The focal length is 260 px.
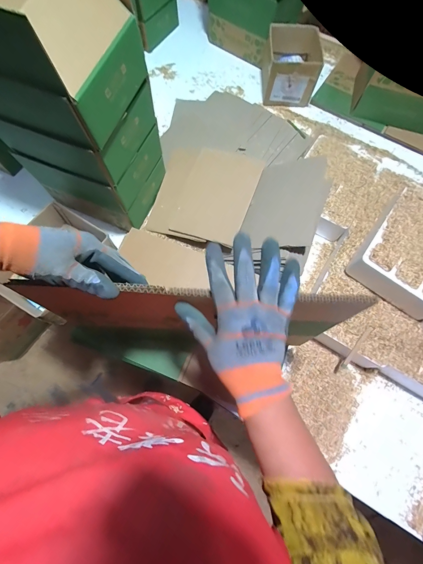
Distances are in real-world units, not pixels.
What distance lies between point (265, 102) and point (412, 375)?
83.9cm

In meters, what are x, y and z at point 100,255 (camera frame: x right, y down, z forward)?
(-0.128, -0.030, 0.302)

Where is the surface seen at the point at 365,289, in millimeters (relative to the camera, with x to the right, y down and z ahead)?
(331, 17, 566)

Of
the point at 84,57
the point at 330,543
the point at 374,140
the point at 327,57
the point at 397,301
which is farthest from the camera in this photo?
the point at 327,57

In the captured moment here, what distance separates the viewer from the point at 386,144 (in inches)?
31.22

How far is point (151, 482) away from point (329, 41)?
1.298 metres

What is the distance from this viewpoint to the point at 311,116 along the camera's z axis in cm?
83.1

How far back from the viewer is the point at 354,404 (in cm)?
56.8

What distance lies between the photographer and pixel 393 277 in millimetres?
509

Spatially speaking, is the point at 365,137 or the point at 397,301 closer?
the point at 397,301

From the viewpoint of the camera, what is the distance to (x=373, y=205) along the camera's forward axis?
2.090 ft

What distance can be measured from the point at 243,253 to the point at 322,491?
0.240 m

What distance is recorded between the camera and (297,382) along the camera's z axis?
0.566 m

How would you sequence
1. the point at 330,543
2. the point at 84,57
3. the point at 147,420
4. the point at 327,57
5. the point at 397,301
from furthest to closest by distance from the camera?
the point at 327,57
the point at 397,301
the point at 84,57
the point at 147,420
the point at 330,543

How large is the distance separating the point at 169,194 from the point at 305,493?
0.641 metres

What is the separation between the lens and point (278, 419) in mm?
275

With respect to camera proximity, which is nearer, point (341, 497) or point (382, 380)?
point (341, 497)

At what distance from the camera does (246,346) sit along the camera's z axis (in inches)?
10.81

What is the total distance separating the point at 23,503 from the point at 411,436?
68.9 cm

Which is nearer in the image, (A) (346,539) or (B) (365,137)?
(A) (346,539)

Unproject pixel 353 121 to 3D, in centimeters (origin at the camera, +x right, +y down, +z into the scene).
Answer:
(44.0, -49.8, 81.9)

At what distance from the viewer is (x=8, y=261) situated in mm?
251
